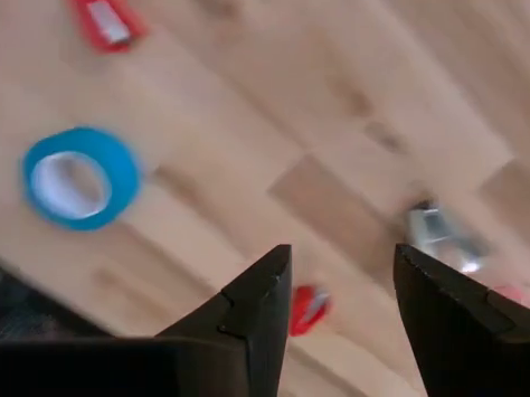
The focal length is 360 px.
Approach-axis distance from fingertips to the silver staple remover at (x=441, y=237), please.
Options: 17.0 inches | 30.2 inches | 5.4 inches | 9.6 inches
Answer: 5.4 inches
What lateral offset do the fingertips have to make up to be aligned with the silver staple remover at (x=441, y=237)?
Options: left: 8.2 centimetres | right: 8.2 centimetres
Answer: right: 8.2 centimetres
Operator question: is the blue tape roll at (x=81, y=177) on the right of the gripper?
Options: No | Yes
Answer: No
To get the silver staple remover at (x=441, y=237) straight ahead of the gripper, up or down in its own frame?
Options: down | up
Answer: down
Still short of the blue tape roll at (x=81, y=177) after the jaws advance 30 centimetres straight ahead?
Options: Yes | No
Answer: No
